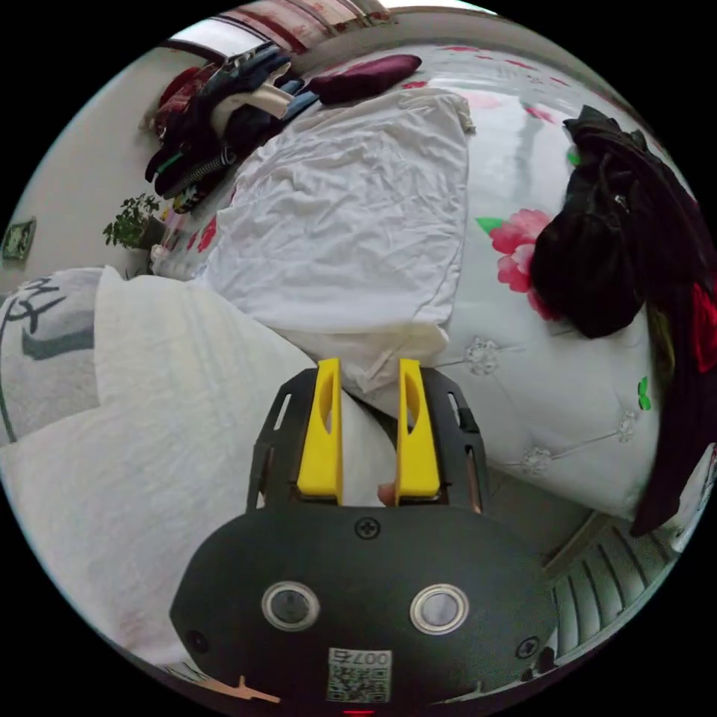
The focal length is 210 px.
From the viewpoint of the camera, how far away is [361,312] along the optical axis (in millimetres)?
251

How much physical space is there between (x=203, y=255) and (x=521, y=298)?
2.734 feet

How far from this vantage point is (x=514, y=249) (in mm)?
194

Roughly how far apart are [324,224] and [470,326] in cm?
28.1

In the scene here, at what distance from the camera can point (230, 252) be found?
0.44m

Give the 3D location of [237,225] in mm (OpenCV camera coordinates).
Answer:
(-331, -382, 438)

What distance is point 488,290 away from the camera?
20.8 cm

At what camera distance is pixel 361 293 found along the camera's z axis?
0.26 metres

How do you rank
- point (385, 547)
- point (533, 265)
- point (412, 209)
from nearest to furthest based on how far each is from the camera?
point (385, 547)
point (533, 265)
point (412, 209)

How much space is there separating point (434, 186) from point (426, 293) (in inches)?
7.28

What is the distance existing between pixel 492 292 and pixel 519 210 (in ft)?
0.46

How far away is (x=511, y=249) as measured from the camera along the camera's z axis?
19.6 cm

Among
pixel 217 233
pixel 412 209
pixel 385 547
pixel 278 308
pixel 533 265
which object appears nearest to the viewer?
pixel 385 547

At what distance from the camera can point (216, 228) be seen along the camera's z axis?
1.692 ft

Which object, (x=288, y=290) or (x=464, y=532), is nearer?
(x=464, y=532)

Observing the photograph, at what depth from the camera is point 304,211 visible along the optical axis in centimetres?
32.8

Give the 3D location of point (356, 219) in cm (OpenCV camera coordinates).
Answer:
(-0.5, -22.4, 27.8)

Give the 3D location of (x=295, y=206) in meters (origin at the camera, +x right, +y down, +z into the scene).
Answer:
(-0.130, -0.321, 0.341)

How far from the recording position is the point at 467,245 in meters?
0.22

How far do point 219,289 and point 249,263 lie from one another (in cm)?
12.3

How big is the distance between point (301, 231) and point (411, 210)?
0.20 m

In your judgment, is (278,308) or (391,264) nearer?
(391,264)

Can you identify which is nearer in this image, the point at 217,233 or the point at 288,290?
the point at 288,290
